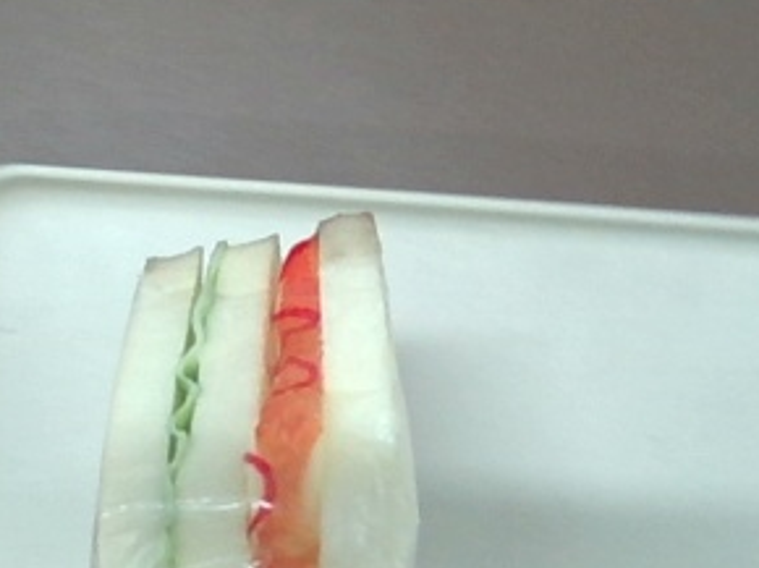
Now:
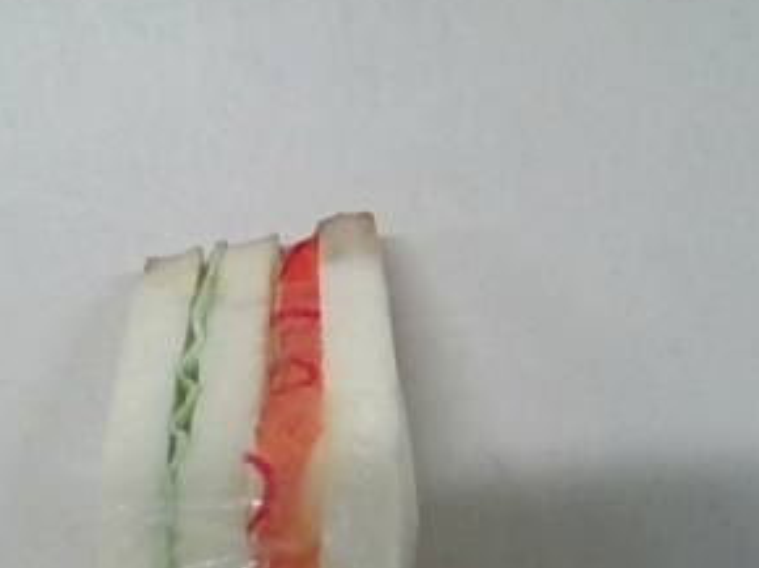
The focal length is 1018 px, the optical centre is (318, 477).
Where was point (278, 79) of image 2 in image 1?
[559, 356]
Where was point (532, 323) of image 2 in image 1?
[691, 537]
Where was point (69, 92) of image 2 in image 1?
[420, 340]
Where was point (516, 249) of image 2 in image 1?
[691, 489]
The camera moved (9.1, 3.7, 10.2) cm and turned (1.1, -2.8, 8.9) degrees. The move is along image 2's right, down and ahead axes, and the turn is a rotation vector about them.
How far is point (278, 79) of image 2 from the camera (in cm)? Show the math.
Same point in image 1: (559, 356)
Lens distortion: small
Without the rotation = (559, 356) rotated by (-1.1, 2.8, -8.9) degrees = (591, 334)
Shift in x = 591 - 278 = 313 px
Pixels from centre = 591 - 318 = 273 px
Depth = (focal length × move right - pixels from centre × move ahead) / shift = (1018 × 9.1 - 273 × 10.2) / 313 = (9263.8 - 2784.6) / 313 = 6479.2 / 313 = 20.7 cm
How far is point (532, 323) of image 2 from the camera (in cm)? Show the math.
Same point in image 1: (691, 537)
Lens distortion: small
Without the rotation = (691, 537) rotated by (-1.1, 2.8, -8.9) degrees = (755, 494)
Shift in x = 755 - 532 = 223 px
Pixels from centre = 755 - 318 = 437 px
Depth = (focal length × move right - pixels from centre × move ahead) / shift = (1018 × 9.1 - 437 × 10.2) / 223 = (9263.8 - 4457.4) / 223 = 4806.4 / 223 = 21.6 cm
